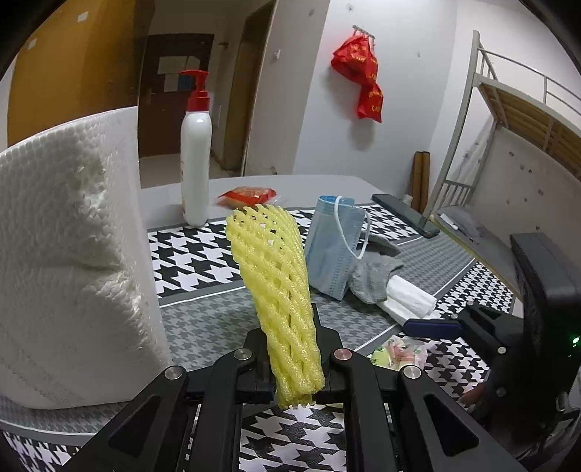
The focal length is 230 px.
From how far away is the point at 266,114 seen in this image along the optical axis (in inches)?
63.21

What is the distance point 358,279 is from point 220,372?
0.560ft

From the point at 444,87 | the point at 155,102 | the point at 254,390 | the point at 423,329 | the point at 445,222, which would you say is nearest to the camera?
the point at 254,390

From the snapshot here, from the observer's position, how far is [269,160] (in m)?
1.66

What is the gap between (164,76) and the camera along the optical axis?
2.38m

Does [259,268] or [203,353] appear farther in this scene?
[203,353]

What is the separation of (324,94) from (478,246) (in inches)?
54.14

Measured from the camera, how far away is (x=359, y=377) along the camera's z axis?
0.06 m

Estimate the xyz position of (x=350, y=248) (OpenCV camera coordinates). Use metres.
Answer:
(0.054, 0.011, 0.199)

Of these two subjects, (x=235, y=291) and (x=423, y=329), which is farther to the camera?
(x=235, y=291)

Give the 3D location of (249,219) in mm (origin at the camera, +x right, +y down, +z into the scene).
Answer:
(-23, -9, 125)

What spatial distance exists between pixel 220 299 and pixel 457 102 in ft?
8.73

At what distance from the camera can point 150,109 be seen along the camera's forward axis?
2577 millimetres

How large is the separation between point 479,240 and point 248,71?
2.79 metres

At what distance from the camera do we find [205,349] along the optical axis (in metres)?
0.15

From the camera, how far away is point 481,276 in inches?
12.46

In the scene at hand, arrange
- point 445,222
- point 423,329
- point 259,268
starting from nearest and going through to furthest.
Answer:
point 259,268 → point 423,329 → point 445,222

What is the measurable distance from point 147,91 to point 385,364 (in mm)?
3887

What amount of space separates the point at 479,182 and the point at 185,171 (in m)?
2.39

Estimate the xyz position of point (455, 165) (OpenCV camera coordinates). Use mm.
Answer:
(1653, -741, 1773)

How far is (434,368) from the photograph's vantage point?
15.7 centimetres

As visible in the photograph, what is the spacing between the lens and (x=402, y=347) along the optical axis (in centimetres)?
14.0
